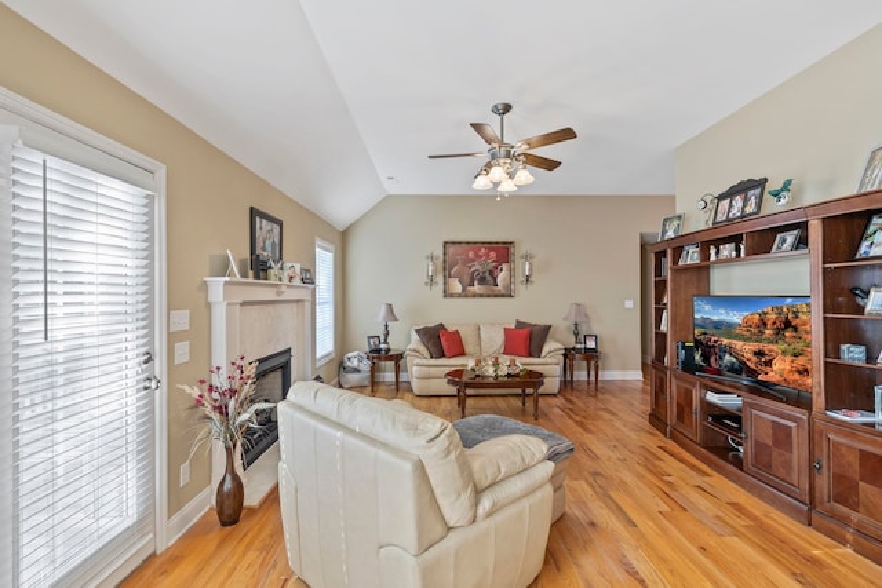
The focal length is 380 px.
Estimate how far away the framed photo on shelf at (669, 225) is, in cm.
379.9
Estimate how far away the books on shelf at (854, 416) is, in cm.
215.0
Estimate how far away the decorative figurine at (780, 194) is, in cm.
267.0
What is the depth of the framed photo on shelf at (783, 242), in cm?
260.2
